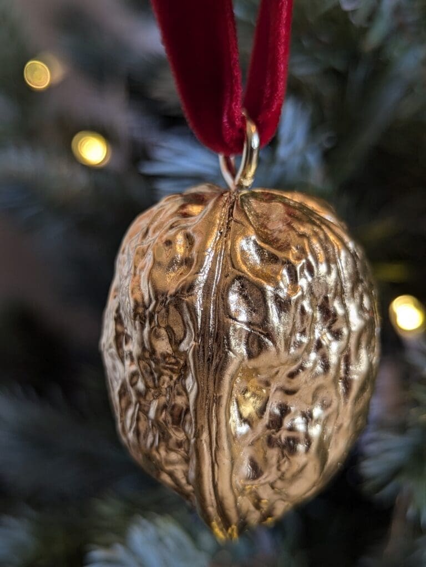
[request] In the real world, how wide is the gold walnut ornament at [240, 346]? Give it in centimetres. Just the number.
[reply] 3.3
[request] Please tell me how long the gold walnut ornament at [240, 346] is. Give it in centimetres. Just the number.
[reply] 5.0
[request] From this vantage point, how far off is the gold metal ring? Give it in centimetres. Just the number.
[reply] 10.1
